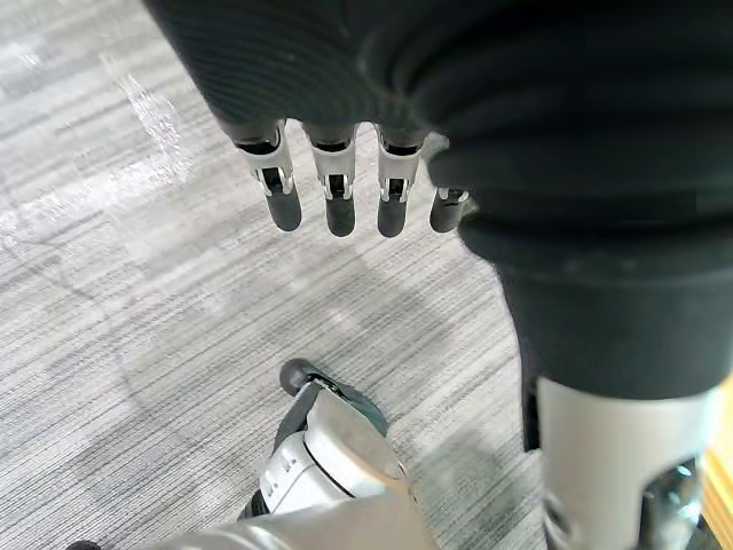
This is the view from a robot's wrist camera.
From the lens, pixel (441, 269) is about 0.555 m away.
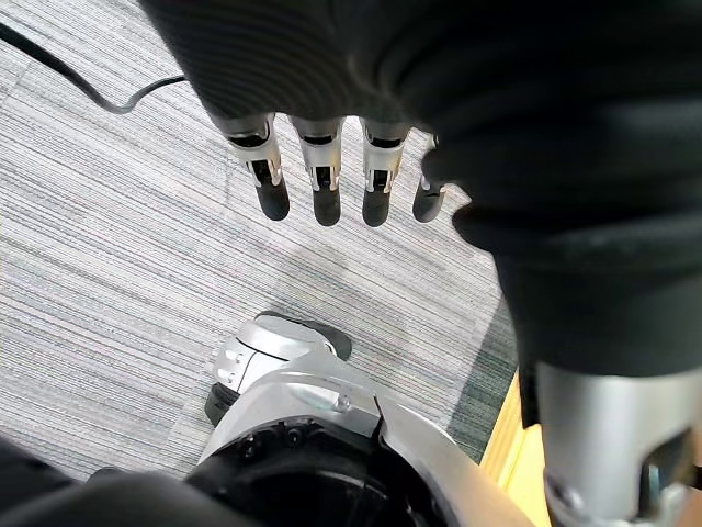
From the lens, pixel (273, 459) is about 0.130 m away.
